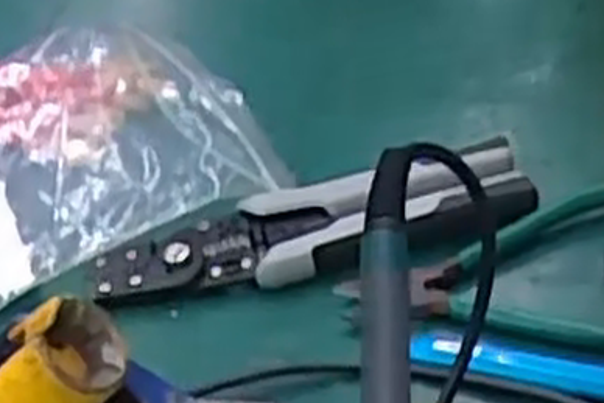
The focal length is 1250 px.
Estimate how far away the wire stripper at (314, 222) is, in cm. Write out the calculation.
Opposite edges: (90, 287), (527, 178)
Real span ~ 20.1 cm
Span in the image = sqrt((527 - 90)**2 + (287 - 178)**2) = 450 px
Depth = focal length * real span / span in the image = 1250 * 20.1 / 450 = 55.8 cm
